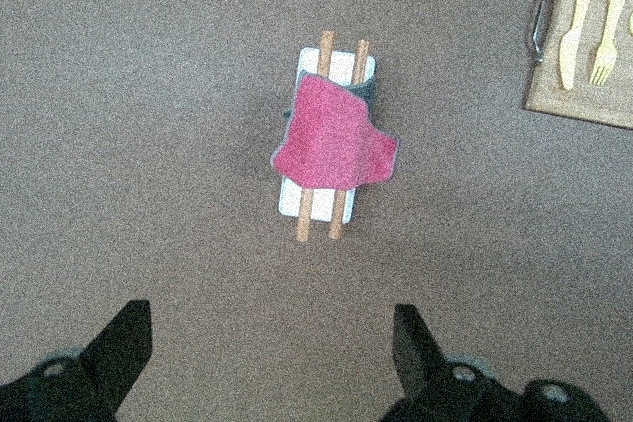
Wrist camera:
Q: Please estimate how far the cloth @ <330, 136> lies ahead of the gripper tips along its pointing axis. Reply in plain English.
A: For the fingertips to be even with the cloth @ <330, 136>, the arm must advance 0.318 m.
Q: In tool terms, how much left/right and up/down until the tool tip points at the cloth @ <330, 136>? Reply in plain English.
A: The horizontal and vertical correction to target the cloth @ <330, 136> is 0.046 m to the right and 0.075 m up.
